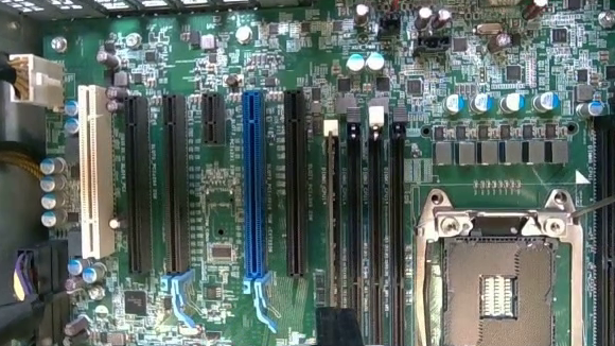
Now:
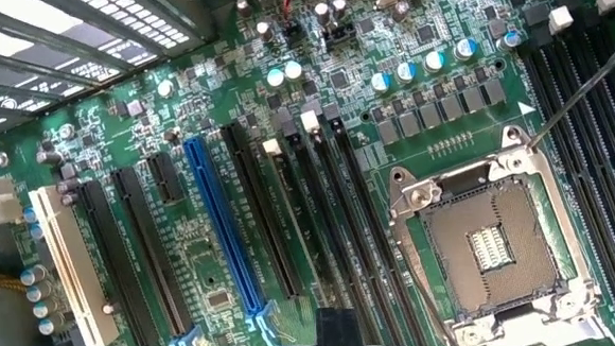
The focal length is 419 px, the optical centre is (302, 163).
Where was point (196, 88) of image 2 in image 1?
[274, 45]
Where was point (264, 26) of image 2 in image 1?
[364, 9]
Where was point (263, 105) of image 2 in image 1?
[332, 84]
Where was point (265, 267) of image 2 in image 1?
[277, 239]
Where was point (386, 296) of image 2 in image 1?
[382, 307]
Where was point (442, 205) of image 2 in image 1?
[468, 240]
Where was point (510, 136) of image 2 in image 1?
[556, 199]
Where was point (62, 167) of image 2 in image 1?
[116, 72]
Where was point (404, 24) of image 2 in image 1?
[496, 57]
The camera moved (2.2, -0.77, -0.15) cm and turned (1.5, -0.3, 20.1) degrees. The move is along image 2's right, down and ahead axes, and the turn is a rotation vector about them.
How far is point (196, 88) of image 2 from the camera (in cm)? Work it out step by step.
In image 1: (274, 45)
Lens distortion: small
With the camera's turn undone = (274, 45) rotated by (-1.5, 0.3, -20.1) degrees = (240, 73)
Shift in x = 240 - 196 = 44 px
Pixels from centre = 240 - 302 = -62 px
Depth = (focal length × move right - pixels from centre × move ahead) / shift = (419 × 2.2 - (-62) × (-0.15)) / 44 = (921.8 - 9.3) / 44 = 912.5 / 44 = 20.7 cm
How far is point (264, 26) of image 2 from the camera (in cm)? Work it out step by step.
In image 1: (364, 9)
Lens distortion: small
With the camera's turn undone = (364, 9) rotated by (-1.5, 0.3, -20.1) degrees = (311, 9)
Shift in x = 311 - 264 = 47 px
Pixels from centre = 311 - 302 = 9 px
Depth = (focal length × move right - pixels from centre × move ahead) / shift = (419 × 2.2 - 9 × (-0.15)) / 47 = (921.8 - (-1.35)) / 47 = 923.15 / 47 = 19.6 cm
